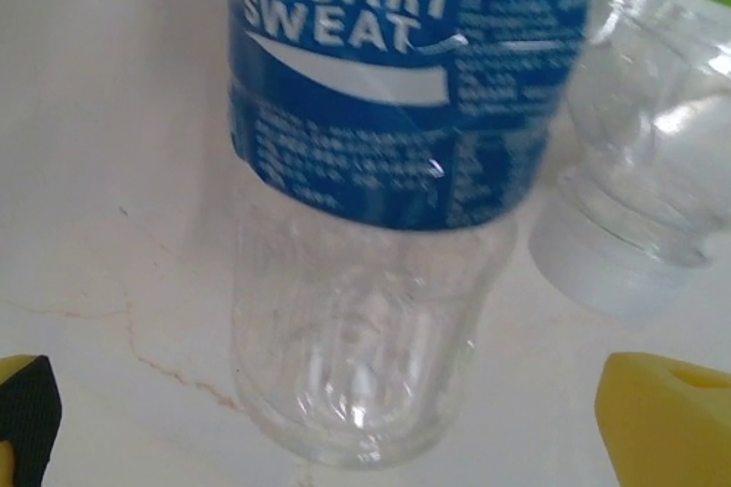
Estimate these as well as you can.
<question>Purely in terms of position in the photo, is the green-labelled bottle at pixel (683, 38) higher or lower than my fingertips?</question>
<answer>higher</answer>
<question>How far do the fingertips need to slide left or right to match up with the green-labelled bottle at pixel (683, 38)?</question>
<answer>right: 0.081 meters</answer>
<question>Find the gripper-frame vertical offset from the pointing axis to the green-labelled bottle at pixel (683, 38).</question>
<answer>up: 0.043 meters</answer>
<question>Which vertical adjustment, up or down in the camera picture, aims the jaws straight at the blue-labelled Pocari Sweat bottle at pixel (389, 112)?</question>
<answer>up</answer>
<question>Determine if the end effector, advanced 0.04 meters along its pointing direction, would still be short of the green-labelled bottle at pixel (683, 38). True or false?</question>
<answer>true</answer>
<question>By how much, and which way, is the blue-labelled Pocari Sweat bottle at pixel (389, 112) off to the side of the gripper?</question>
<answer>right: 0.009 meters</answer>
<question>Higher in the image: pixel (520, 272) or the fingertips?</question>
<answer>pixel (520, 272)</answer>
